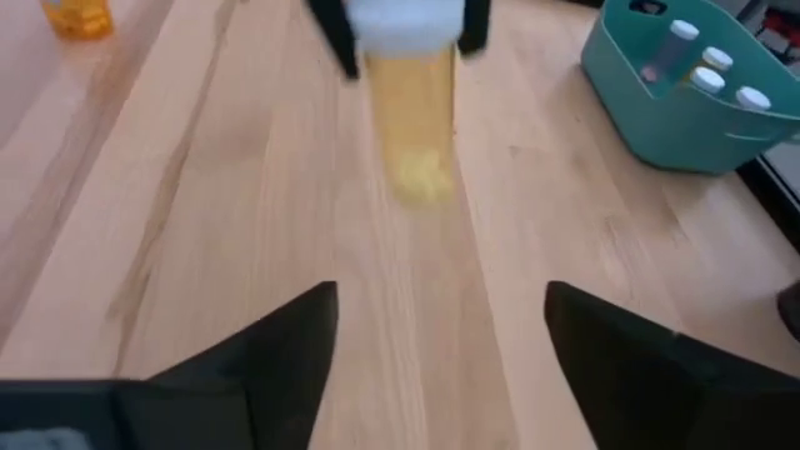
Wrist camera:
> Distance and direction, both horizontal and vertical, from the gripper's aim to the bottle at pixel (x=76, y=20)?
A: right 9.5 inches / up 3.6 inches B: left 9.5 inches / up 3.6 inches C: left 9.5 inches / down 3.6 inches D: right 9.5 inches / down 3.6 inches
B
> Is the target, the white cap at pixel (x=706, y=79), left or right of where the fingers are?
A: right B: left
A
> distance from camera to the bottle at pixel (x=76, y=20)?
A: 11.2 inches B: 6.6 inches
A
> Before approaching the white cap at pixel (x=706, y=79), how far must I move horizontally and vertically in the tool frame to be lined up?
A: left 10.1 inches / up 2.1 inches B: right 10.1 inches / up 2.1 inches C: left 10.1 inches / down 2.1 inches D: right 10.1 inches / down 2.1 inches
B
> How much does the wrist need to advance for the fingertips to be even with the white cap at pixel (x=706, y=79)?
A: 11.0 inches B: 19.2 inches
A
